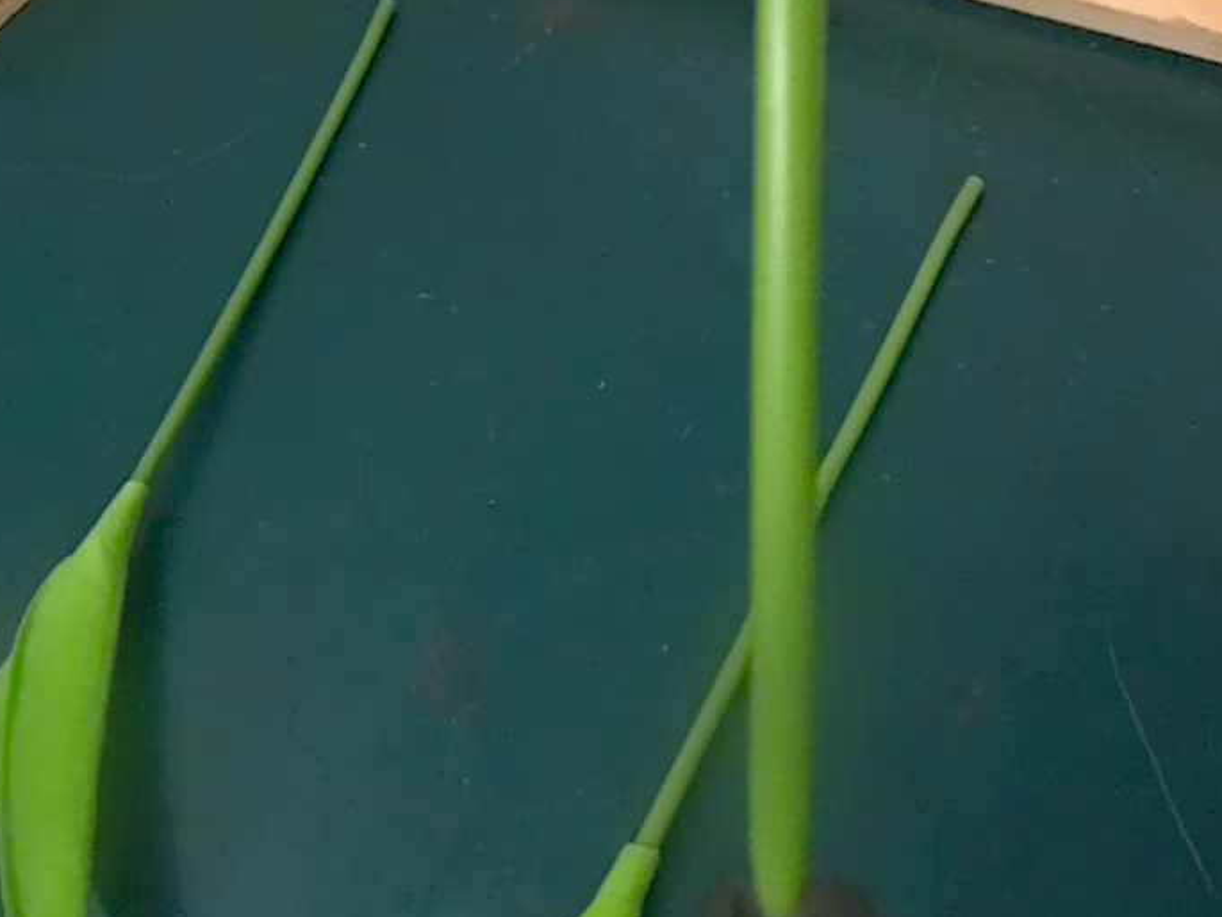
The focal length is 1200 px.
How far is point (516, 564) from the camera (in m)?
0.273
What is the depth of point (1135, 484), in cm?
25.9
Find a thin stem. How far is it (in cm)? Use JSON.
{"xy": [792, 570], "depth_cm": 9.0}
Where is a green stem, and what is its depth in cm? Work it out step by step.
Location: (316, 154)
Opposite edges: (142, 482), (393, 4)
Size in the image = √((393 - 142)² + (482 - 4)²) = 540 px
True size ≈ 15.9 cm
Distance from the camera = focal length × true size / size in the image = 1200 × 15.9 / 540 = 35.3 cm
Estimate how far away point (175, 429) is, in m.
0.309
